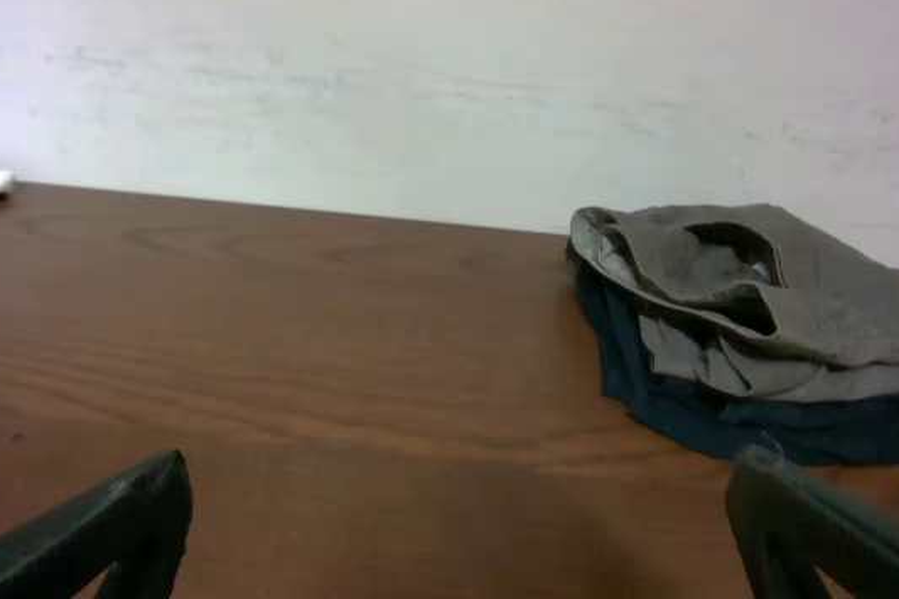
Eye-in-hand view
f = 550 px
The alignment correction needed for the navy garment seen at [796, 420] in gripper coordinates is 21.5cm to the right and 14.5cm down.
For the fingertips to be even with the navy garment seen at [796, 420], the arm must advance 20.8cm.
